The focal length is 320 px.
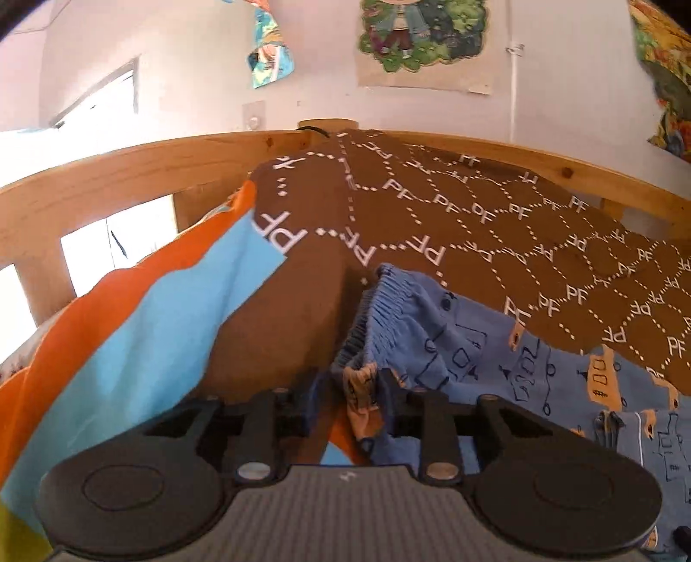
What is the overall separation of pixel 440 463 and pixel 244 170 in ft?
1.287

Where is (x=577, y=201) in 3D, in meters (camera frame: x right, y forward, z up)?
(0.368, 0.404, 0.160)

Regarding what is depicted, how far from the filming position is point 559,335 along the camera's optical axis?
265mm

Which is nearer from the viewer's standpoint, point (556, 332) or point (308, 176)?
point (308, 176)

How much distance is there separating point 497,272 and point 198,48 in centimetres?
83.5

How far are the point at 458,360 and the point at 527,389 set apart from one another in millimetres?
76

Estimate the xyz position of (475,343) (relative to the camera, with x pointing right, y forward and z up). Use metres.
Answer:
(0.083, 0.198, -0.029)

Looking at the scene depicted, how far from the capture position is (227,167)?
1.101 ft

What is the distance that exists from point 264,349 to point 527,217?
15.53 inches

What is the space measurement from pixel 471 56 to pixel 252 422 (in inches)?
24.65

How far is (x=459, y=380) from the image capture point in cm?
18.6

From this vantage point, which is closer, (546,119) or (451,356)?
(451,356)

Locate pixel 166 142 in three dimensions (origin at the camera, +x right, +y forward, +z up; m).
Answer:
(-0.175, 0.243, 0.151)

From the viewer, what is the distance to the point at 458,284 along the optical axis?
0.831 ft

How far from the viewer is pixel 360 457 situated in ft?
0.466

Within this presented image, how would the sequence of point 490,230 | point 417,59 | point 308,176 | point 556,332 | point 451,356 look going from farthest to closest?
point 417,59 → point 490,230 → point 556,332 → point 308,176 → point 451,356

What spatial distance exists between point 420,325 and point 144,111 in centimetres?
98.2

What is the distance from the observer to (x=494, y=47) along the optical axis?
39.4 cm

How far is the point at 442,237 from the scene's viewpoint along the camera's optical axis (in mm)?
279

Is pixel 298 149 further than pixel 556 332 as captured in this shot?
Yes

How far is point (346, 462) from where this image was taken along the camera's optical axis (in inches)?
5.42

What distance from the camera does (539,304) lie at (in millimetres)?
285

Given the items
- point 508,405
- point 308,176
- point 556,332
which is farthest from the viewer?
point 556,332
